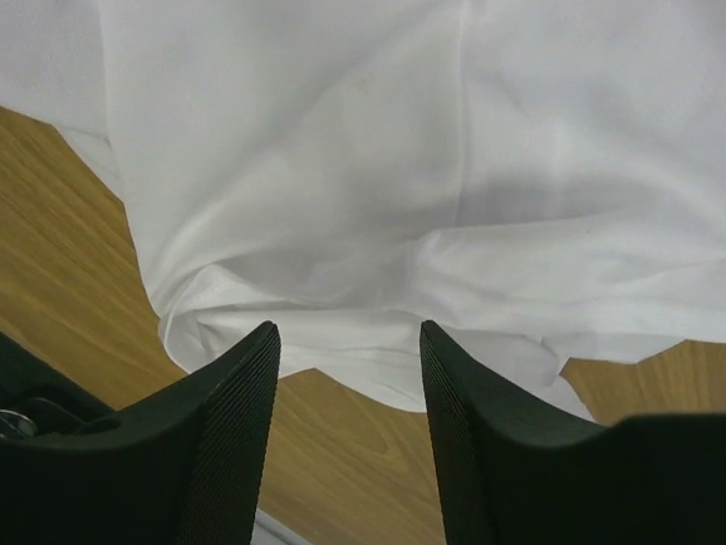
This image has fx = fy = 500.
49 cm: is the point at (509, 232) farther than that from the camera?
nope
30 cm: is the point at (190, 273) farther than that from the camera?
nope
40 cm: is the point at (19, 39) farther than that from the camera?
nope
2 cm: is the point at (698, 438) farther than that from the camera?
yep
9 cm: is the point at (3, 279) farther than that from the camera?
yep
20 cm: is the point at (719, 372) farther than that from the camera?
yep
